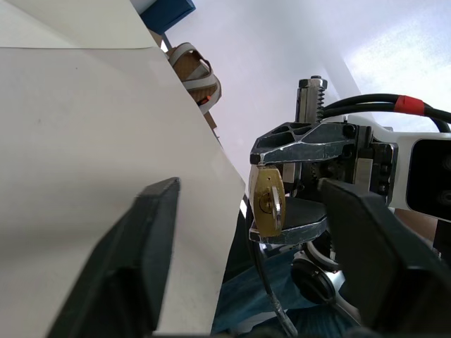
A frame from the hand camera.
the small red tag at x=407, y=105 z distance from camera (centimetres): 16.2
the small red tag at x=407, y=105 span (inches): 0.6
